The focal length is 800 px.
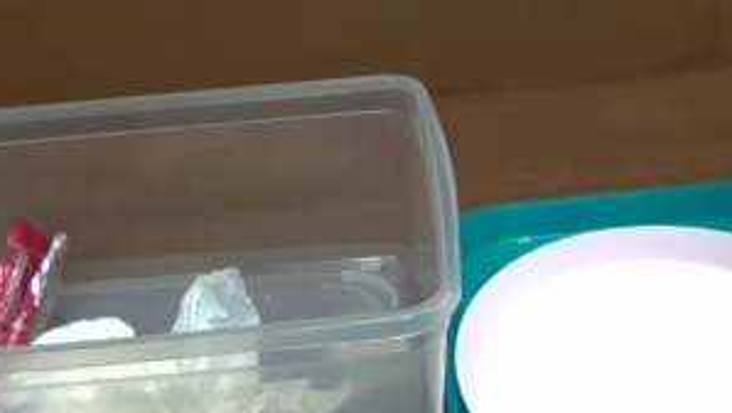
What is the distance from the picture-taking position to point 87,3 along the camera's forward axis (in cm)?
58.2

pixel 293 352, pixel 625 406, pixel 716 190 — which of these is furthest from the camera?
pixel 716 190

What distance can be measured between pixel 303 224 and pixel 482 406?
0.145 metres

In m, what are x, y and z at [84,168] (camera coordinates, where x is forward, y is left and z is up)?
(0.393, 0.137, 0.019)

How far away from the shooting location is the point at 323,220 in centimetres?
41.0

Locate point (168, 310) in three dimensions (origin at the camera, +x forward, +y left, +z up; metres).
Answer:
(0.405, 0.100, -0.053)

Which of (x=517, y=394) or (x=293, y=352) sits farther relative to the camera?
(x=517, y=394)

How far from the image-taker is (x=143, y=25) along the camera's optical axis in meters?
0.591

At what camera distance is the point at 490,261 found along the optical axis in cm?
41.6

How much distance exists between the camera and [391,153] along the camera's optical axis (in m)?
0.382

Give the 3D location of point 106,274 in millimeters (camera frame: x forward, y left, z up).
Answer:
(424, 137, -36)

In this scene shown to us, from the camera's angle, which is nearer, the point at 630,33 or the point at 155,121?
the point at 155,121

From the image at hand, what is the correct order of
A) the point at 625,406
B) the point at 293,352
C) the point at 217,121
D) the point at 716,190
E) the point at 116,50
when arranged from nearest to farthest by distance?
the point at 293,352
the point at 625,406
the point at 217,121
the point at 716,190
the point at 116,50

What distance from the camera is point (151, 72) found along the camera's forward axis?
2.000 feet

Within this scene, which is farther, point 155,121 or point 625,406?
point 155,121

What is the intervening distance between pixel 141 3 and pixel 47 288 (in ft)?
0.888

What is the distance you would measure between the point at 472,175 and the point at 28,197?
260mm

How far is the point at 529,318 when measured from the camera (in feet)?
1.182

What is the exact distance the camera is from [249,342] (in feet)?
0.743

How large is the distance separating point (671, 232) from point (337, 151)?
168 millimetres

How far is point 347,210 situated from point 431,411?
17.3 centimetres

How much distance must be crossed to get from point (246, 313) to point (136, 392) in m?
0.064

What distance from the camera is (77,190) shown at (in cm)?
40.0
